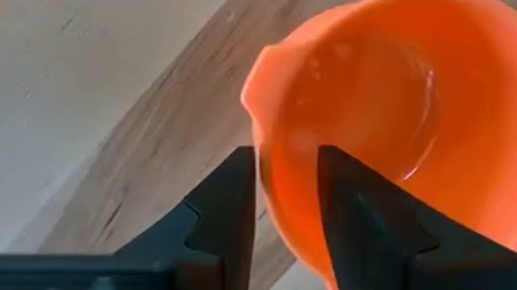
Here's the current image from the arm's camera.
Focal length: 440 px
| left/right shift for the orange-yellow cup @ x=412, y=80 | Right by 0.05 meters |
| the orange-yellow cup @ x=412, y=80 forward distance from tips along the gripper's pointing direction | 0.05 meters |
